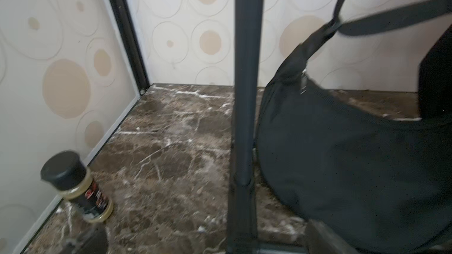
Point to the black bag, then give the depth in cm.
(356, 159), 27 centimeters
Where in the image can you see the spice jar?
(78, 187)
